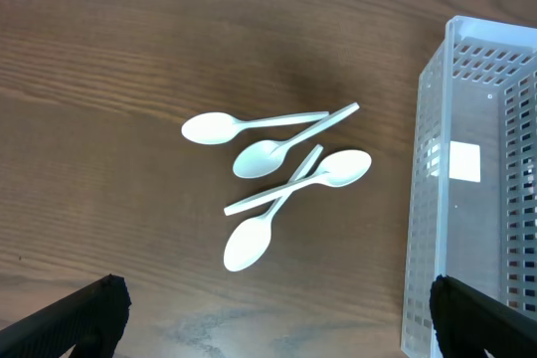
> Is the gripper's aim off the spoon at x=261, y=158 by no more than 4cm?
No
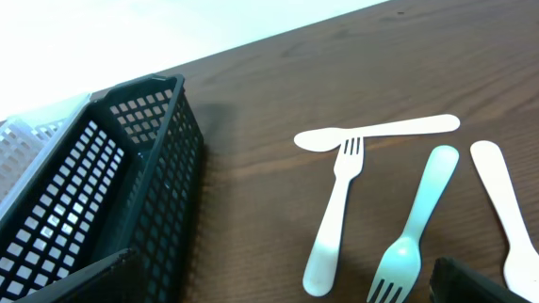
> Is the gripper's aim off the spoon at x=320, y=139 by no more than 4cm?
No
